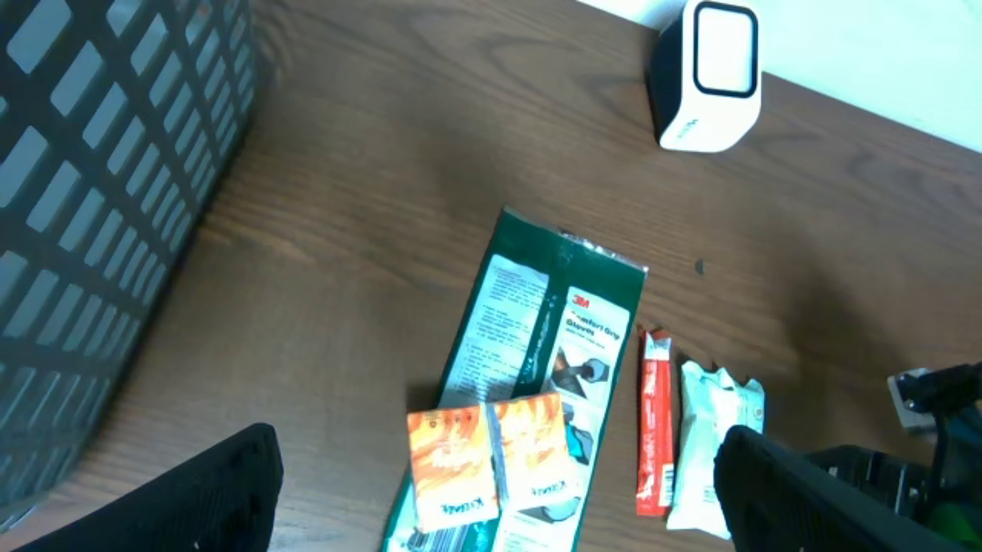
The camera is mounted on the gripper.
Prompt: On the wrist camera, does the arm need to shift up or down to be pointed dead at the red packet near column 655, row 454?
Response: down

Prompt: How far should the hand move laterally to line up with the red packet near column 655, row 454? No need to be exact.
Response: right: 13 cm

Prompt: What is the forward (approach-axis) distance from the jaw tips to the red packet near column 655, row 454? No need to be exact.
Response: 23 cm

